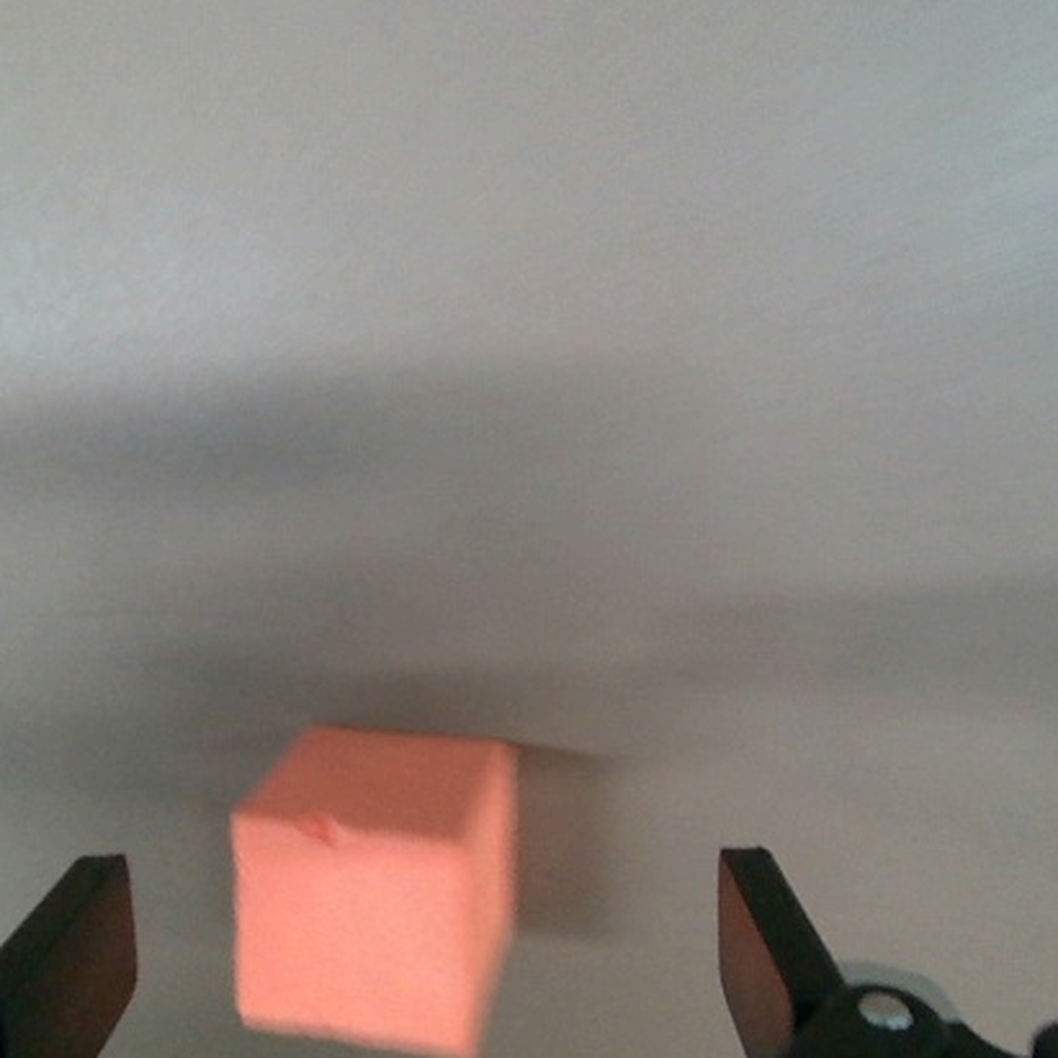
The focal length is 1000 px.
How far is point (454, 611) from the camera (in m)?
0.301
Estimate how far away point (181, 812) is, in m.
0.330
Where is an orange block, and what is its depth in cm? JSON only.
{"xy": [374, 840], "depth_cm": 24.7}
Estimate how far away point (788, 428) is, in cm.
27.3
